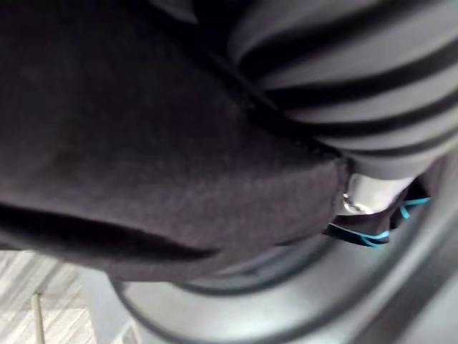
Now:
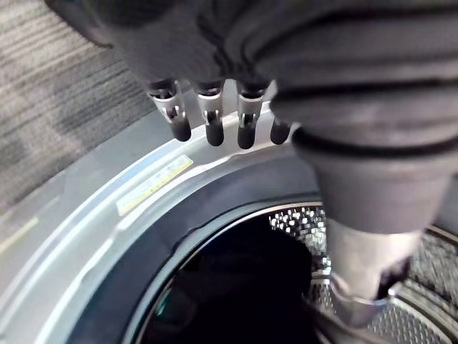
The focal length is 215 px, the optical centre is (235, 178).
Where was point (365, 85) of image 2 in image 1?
on the gripper
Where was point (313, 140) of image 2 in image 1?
on the gripper
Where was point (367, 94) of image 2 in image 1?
on the gripper
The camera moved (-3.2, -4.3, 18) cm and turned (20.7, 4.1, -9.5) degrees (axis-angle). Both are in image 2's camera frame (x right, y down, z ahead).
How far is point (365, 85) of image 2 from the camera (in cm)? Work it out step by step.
Same point in image 1: it moves with the camera, so can't triangulate
Depth by eye ≈ 4.8 cm
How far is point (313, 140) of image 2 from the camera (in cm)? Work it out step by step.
Same point in image 1: it moves with the camera, so can't triangulate
Depth by eye ≈ 5.8 cm
